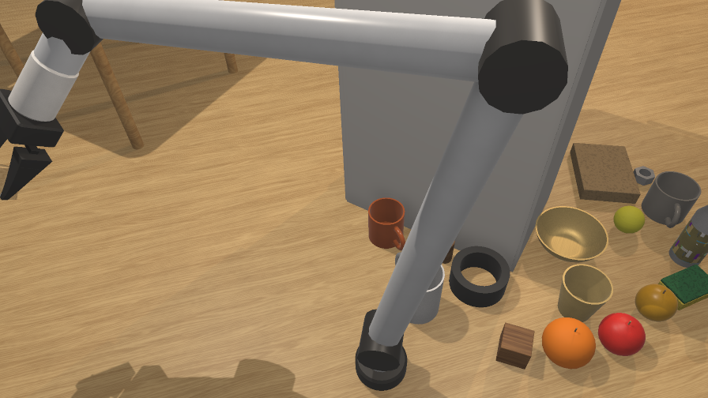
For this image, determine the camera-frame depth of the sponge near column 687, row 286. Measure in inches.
The camera is 36.8 inches from the sponge near column 687, row 286.
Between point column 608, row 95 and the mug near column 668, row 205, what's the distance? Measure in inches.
Around 18.0 inches, point to point.
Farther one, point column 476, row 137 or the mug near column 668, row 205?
The mug near column 668, row 205 is more distant.
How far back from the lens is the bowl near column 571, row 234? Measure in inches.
I'd estimate 41.5 inches.
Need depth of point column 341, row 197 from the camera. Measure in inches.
It's 45.3 inches away.
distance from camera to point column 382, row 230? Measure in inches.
About 39.7 inches from the camera.
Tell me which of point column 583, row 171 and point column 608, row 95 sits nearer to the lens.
Point column 583, row 171.
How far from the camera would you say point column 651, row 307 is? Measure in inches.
I'd estimate 34.9 inches.
